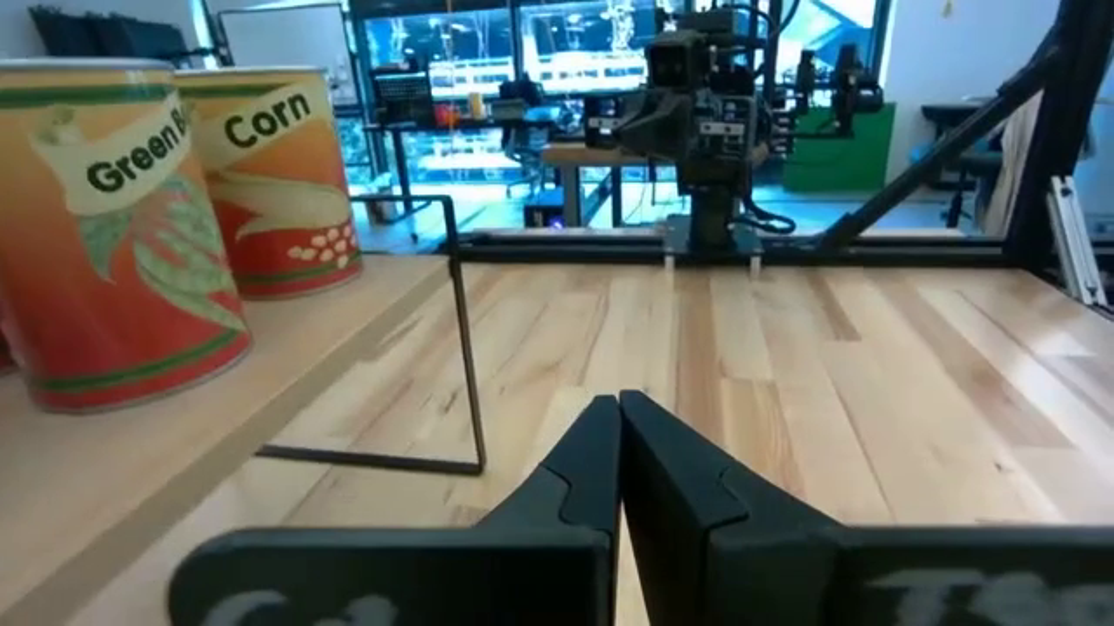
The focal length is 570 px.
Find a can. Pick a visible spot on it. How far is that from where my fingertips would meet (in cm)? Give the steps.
Where the fingertips would meet: at (614, 417), depth ≈ 11.0 cm
Can: at (122, 313), depth ≈ 16.7 cm
Ahead = object depth − fingertip depth = 16.7 − 11.0 = 5.7 cm
Right of the fingertips ≈ -14.2 cm
Down from the fingertips ≈ -2.1 cm
Straight-line distance = √(ahead² + right² + down²) = √(5.7² + (-14.2)² + (-2.1)²) = 15.4 cm
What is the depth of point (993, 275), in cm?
65.1
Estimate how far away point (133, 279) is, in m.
0.167
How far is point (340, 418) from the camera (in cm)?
44.0
